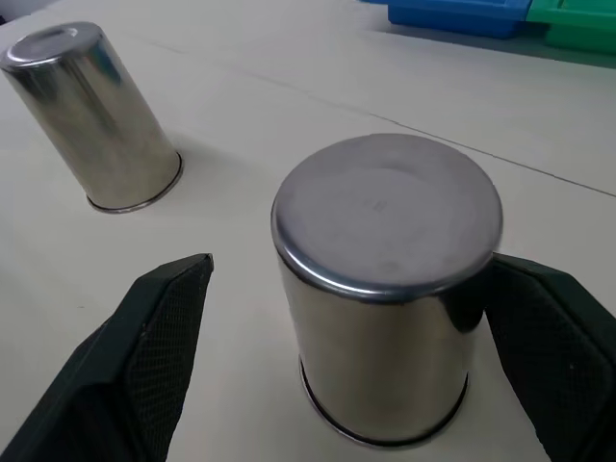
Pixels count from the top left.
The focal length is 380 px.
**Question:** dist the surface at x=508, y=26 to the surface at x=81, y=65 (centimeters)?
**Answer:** Roughly 29.7 cm in a straight line.

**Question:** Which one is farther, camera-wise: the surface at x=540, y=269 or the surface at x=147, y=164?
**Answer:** Looks like the surface at x=147, y=164.

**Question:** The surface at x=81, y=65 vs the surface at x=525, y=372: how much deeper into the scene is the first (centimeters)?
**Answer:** The surface at x=81, y=65 is farther by 11.3 cm.

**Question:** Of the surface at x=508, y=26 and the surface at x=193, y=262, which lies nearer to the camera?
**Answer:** I'd say the surface at x=193, y=262.

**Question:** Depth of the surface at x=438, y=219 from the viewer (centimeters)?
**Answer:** I'd say 8.7 cm.

